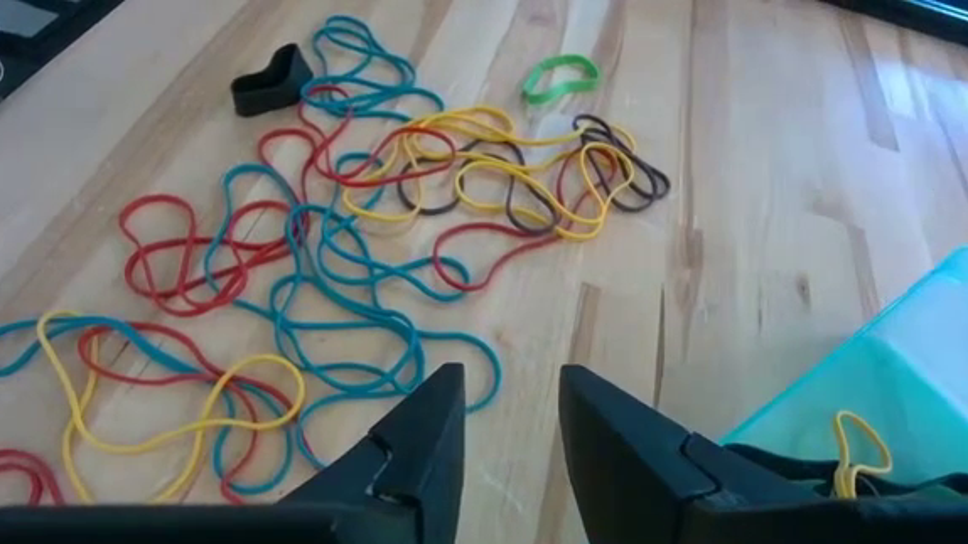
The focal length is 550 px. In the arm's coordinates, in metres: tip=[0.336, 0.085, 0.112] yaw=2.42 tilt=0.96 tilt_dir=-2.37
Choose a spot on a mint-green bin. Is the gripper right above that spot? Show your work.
Mint-green bin: at (919, 373)
Where the gripper would land: (462, 526)
Gap right in the picture ≈ 0.247 m
Gap up in the picture ≈ 0.087 m
Picture right, in the arm's axes = (cos(yaw), sin(yaw)) = (cos(2.42), sin(2.42)) = (-0.751, 0.661)
Picture up, in the arm's axes = (-sin(yaw), cos(yaw)) = (-0.661, -0.751)
Move = gap right × picture right + gap up × picture up = 0.247 × (-0.751, 0.661) + 0.087 × (-0.661, -0.751) = (-0.243, 0.098) m
Target = tip + move = (0.336, 0.085) + (-0.243, 0.098) = (0.093, 0.183) m
Distance to move = √((-0.243)² + 0.098²) = 0.262 m
Lined up (within 0.02 m)? 0.262 ≥ 0.02, so no
